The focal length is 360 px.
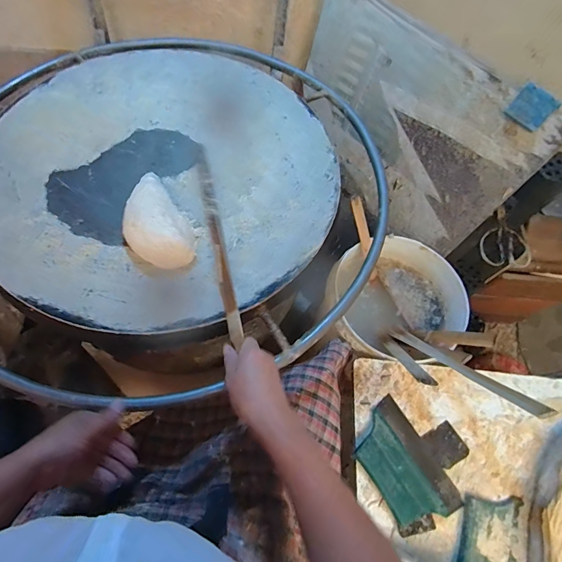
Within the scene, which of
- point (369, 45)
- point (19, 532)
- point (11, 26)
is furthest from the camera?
point (11, 26)

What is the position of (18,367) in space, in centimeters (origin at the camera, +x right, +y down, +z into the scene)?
(-90.5, 29.8, 117.9)

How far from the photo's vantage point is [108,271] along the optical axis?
1.739 ft

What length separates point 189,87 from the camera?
2.375 feet

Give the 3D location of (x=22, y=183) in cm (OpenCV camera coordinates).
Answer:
(-44.1, -16.6, 58.2)

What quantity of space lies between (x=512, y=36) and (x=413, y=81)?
40.6 centimetres

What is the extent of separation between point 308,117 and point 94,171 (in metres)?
0.425

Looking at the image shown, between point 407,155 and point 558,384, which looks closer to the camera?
point 558,384

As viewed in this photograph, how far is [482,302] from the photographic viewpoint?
1.266 m

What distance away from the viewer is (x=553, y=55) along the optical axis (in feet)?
3.697

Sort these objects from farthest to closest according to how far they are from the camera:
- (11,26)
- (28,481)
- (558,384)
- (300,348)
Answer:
(11,26)
(558,384)
(300,348)
(28,481)

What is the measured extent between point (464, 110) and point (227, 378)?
72.1 cm

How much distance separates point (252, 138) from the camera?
684 millimetres

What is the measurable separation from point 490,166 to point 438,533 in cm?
68.5

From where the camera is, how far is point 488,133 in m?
0.763

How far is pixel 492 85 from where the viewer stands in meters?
0.721

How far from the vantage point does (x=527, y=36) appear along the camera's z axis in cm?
99.4

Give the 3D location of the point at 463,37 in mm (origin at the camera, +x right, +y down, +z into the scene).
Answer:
(463, -628, 977)

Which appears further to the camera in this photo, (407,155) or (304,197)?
(407,155)

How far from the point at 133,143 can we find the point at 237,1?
50.9 centimetres

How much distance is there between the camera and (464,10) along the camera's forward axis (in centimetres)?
92.5

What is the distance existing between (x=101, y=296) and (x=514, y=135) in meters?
0.794

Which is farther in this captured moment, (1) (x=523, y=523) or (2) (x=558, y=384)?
(2) (x=558, y=384)
